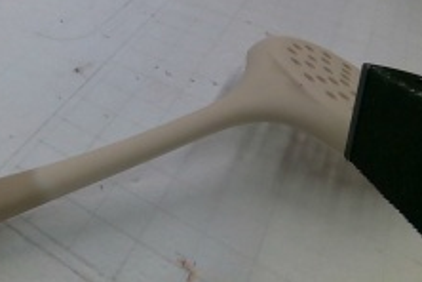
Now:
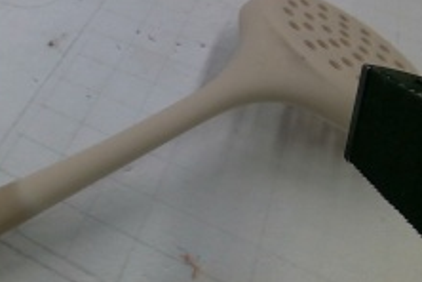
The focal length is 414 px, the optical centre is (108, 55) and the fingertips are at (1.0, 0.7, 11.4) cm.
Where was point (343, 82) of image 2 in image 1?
[337, 109]
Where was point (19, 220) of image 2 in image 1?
[32, 204]
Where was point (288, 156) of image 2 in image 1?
[289, 184]
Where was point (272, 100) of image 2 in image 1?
[271, 120]
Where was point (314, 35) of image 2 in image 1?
[314, 71]
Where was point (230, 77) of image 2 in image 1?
[234, 98]
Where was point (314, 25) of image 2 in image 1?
[316, 65]
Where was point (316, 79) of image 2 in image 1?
[312, 103]
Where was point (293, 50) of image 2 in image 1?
[292, 78]
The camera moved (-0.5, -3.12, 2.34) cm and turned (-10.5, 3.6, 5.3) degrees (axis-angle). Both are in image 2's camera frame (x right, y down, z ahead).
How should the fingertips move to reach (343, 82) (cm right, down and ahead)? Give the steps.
In image 1: (337, 109)
Lens distortion: small
Corrected for the turn = (337, 109) rotated by (10.5, -3.6, -5.3) degrees = (304, 13)
Disparity in y = 13 - 82 = -69 px
Pixels from centre = 13 - 55 = -42 px
Depth = (focal length * move down - pixels from centre * move ahead) / disparity = (414 * (-3.12) - (-42) * 2.34) / (-69) = (-1291.68 - (-98.28)) / (-69) = -1193.4 / (-69) = 17.3 cm
Right of the camera = (x - centre x) * depth / focal length = (343 - 108) * 17.3 / 414 = 9.8 cm
Down from the camera = (y - centre y) * depth / focal length = (82 - 55) * 17.3 / 414 = 1.1 cm
From the fingertips = (right, down, depth) - fingertips = (9.8, 1.1, 17.3) - (1.0, 0.7, 11.4) = (8.8, 0.4, 5.9) cm
Between the fingers? no
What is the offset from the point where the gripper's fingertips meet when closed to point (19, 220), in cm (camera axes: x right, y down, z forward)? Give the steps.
In image 1: (32, 204)
Lens distortion: small
Corrected for the turn = (32, 204) rotated by (10.5, -3.6, -5.3) degrees = (19, 131)
Disparity in y = 131 - 220 = -89 px
Pixels from centre = 131 - 55 = 76 px
Depth = (focal length * move down - pixels from centre * move ahead) / disparity = (414 * (-3.12) - 76 * 2.34) / (-89) = (-1291.68 - 177.84) / (-89) = -1469.52 / (-89) = 16.5 cm
Right of the camera = (x - centre x) * depth / focal length = (19 - 108) * 16.5 / 414 = -3.5 cm
Down from the camera = (y - centre y) * depth / focal length = (220 - 55) * 16.5 / 414 = 6.6 cm
From the fingertips = (right, down, depth) - fingertips = (-3.5, 6.6, 16.5) - (1.0, 0.7, 11.4) = (-4.5, 5.9, 5.1) cm
Between the fingers? no
